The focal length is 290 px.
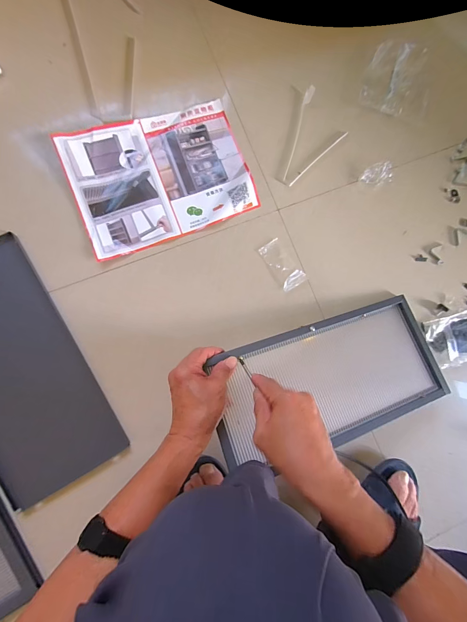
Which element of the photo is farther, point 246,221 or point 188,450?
point 246,221

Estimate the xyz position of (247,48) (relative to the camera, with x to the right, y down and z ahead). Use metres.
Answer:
(0.025, -0.474, 0.516)

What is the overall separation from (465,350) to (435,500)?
259 millimetres

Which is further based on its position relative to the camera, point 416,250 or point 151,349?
point 416,250

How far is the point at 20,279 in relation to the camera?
17.64 inches

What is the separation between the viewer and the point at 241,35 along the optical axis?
1.701 ft

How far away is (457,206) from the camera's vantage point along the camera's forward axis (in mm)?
523

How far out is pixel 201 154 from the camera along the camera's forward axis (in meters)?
0.485

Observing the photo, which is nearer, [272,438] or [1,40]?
[272,438]

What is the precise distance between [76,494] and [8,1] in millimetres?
793

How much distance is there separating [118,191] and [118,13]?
1.017 ft

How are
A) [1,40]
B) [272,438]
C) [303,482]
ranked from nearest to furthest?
[303,482] → [272,438] → [1,40]

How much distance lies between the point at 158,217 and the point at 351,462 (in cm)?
50.3

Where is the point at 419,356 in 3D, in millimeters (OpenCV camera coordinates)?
(304, 74, 465)

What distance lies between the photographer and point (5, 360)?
442mm

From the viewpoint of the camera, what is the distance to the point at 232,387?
0.397 meters

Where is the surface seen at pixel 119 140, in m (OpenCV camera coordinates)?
(-0.185, -0.276, 0.463)

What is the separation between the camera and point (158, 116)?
0.478 m

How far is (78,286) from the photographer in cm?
44.3

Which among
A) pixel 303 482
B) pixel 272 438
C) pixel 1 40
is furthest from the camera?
pixel 1 40

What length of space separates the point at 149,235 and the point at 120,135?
0.170 m

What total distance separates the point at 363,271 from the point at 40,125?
56.9 cm

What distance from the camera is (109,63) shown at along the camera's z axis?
1.568 feet
